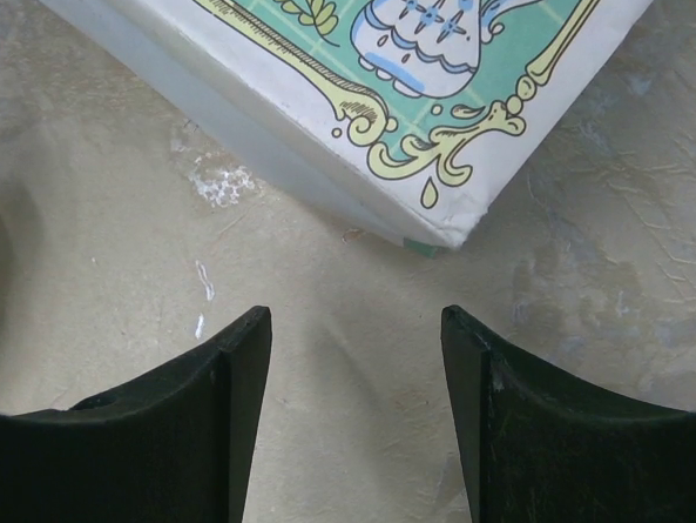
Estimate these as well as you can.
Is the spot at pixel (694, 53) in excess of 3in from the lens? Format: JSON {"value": true}
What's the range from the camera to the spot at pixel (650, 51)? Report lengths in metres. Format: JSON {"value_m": 0.180}
